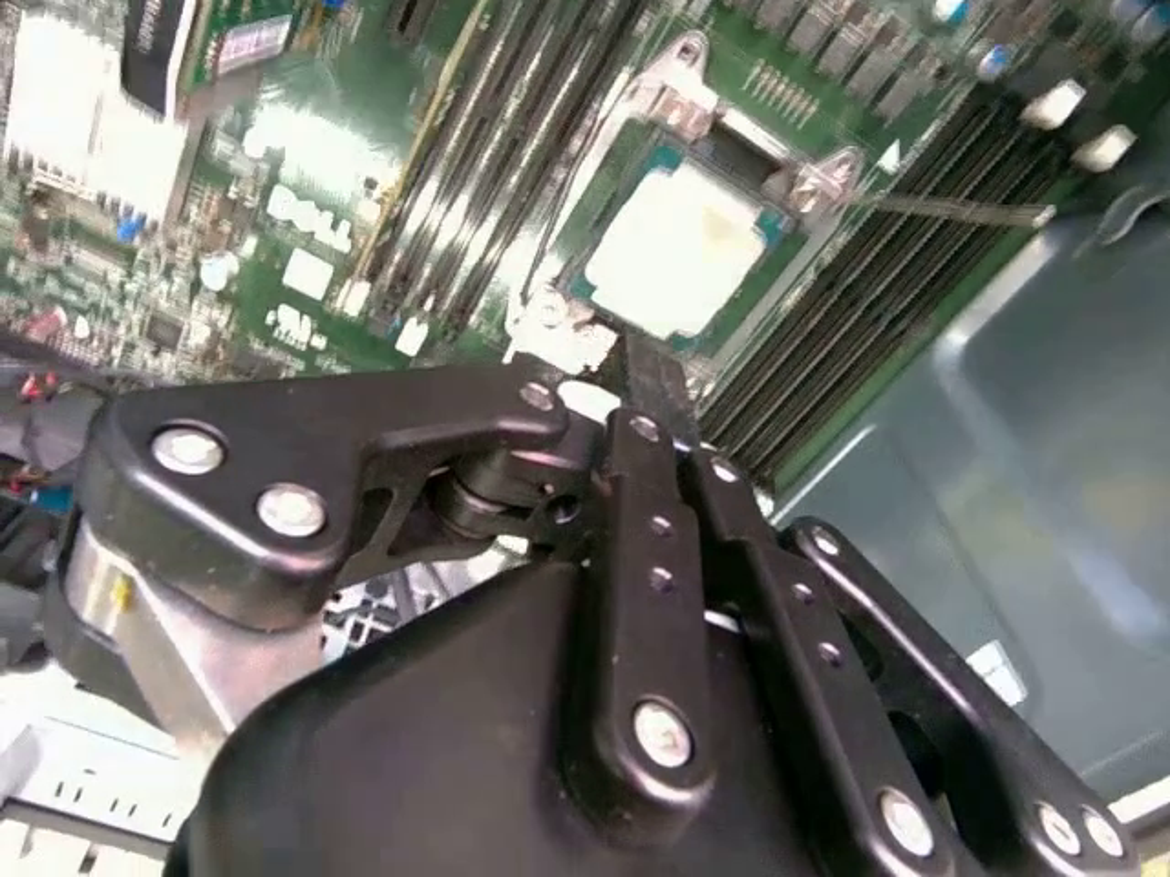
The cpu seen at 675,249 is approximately 4.4 centimetres in width.
